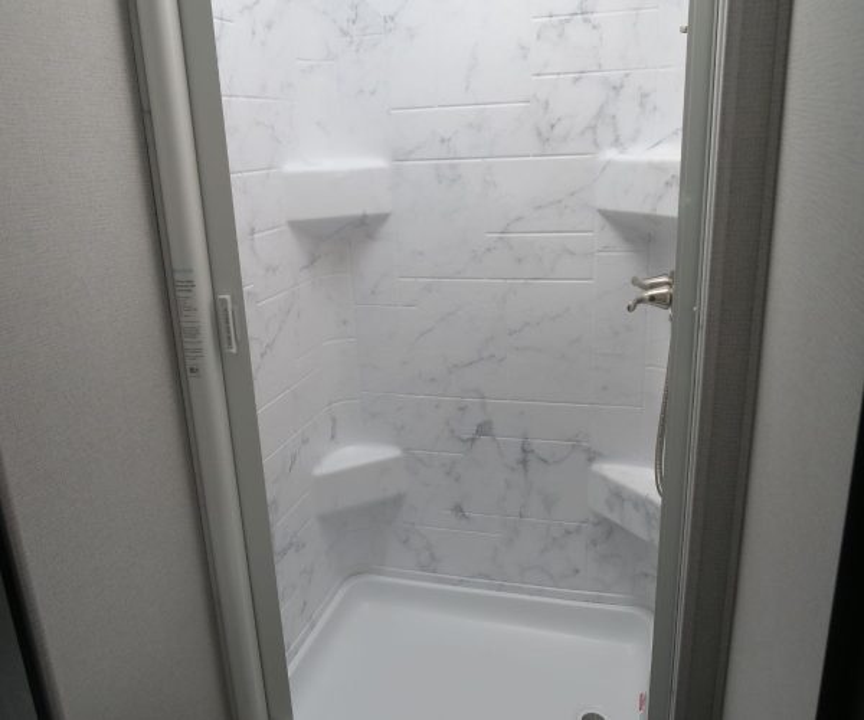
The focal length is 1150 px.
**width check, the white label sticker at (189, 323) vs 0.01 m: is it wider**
Yes

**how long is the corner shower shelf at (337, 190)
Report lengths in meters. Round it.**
0.2

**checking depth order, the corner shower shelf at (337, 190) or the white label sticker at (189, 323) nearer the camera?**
white label sticker

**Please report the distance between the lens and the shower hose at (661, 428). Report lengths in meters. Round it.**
2.0

